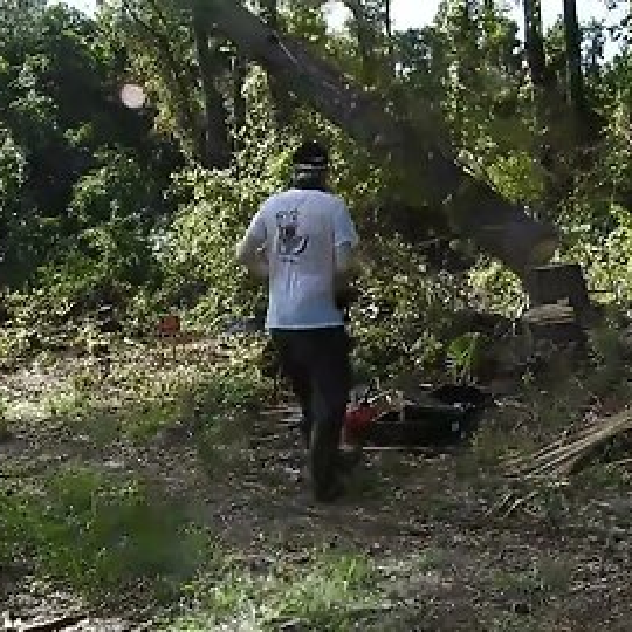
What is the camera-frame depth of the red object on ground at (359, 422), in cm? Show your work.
Edges: (366, 401), (348, 443)
True size across the view ~ 24.7 cm
Size in the image = sqrt((366 - 348)**2 + (443 - 401)**2) = 46 px
Focal length ~ 1340 px
Depth = focal length * true size / size in the image = 1340 * 24.7 / 46 = 719.5 cm
